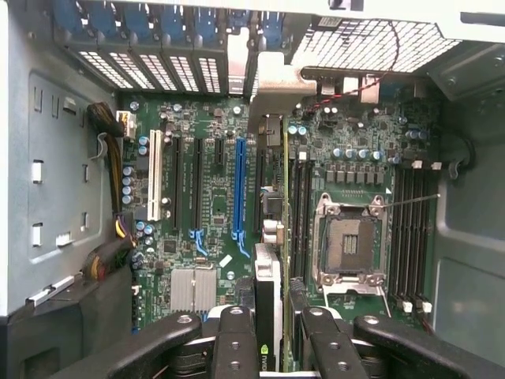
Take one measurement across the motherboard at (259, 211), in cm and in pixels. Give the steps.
True span ≈ 31.3 cm
Endpoints: (130, 211), (433, 211)
Apparent span = 433 - 130 = 303 px
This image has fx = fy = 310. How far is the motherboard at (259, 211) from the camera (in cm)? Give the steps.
Distance = focal length × true span / apparent span = 310 × 31.3 / 303 = 32.0 cm
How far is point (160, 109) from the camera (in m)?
0.31
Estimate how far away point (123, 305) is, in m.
0.27
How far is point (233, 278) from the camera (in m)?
0.31
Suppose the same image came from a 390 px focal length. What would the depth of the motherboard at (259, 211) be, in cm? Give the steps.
Distance = focal length × true span / apparent span = 390 × 31.3 / 303 = 40.3 cm
